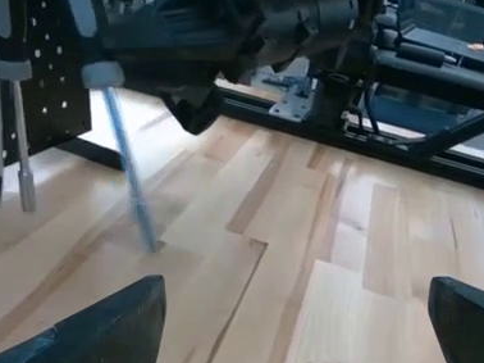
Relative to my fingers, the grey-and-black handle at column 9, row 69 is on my left.
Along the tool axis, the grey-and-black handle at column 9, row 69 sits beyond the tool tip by 18.1cm.
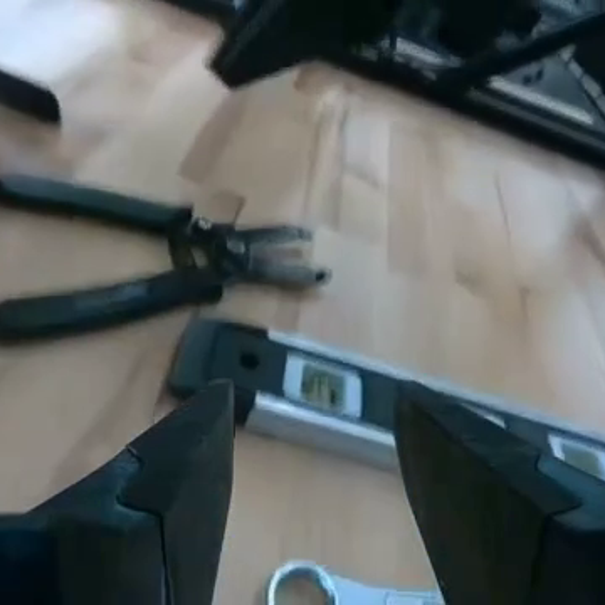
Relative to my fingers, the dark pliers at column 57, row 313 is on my left.
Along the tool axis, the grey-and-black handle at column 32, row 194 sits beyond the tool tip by 15.9cm.
